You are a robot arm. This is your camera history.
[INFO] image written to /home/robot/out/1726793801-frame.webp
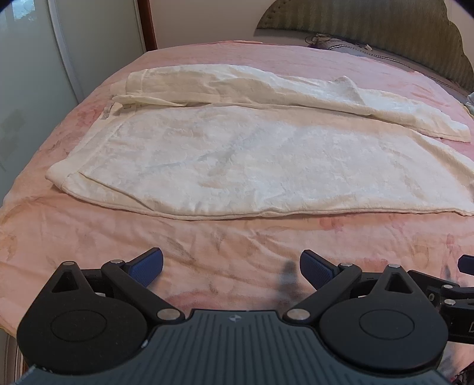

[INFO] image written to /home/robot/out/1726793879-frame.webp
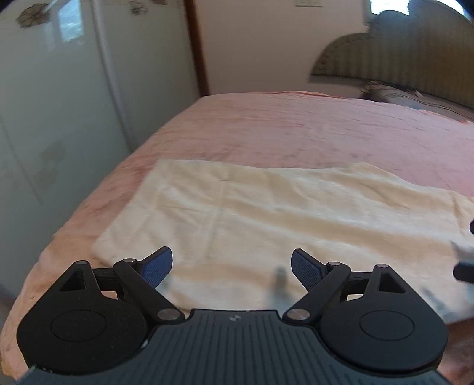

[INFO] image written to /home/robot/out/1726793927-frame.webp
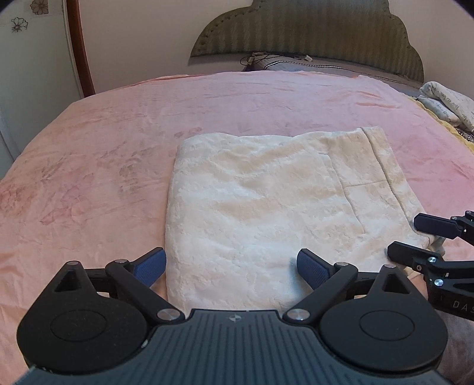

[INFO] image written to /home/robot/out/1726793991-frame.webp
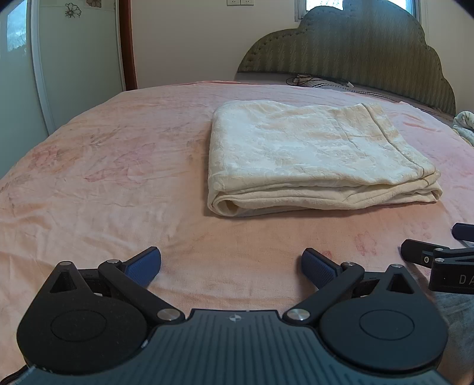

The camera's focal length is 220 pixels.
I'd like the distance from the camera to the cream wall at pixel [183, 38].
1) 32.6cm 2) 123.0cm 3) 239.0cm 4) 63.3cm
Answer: 2)
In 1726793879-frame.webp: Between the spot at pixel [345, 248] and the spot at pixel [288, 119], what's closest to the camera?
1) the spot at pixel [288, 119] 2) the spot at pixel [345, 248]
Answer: 2)
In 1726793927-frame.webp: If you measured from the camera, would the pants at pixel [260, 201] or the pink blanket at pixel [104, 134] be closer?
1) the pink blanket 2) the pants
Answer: 2)
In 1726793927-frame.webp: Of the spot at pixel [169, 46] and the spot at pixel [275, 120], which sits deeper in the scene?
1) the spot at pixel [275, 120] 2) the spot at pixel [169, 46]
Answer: 2)
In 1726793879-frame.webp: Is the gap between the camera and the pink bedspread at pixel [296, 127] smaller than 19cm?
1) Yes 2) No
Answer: 2)
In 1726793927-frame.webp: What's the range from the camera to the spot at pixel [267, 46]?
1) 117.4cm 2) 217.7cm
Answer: 1)
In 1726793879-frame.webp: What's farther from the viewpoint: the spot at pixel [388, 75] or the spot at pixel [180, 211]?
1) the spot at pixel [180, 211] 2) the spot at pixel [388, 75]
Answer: 2)
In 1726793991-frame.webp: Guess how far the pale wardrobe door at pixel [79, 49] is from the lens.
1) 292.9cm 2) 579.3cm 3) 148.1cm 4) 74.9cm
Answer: 4)
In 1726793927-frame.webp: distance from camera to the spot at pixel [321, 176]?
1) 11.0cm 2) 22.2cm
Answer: 2)
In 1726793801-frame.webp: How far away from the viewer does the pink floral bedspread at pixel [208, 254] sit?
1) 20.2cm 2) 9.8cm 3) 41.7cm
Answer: 1)
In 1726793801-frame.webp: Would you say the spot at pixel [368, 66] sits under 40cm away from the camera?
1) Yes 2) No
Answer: 2)
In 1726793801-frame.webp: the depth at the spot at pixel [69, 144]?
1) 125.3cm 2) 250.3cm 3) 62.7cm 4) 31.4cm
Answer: 4)
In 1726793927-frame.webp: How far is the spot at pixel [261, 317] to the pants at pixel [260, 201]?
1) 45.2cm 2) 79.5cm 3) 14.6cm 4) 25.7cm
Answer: 3)
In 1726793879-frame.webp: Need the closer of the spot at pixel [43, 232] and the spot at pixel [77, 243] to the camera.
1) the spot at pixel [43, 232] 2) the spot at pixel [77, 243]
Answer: 2)
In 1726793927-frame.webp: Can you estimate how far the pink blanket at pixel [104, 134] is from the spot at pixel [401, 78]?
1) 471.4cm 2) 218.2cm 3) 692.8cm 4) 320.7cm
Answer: 2)
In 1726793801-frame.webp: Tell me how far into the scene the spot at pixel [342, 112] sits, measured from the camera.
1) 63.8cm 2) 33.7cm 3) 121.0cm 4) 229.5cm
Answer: 2)
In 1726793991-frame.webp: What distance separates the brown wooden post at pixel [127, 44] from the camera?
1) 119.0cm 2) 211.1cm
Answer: 1)
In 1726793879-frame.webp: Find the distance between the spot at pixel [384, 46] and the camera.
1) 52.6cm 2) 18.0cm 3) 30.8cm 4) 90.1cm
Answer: 4)
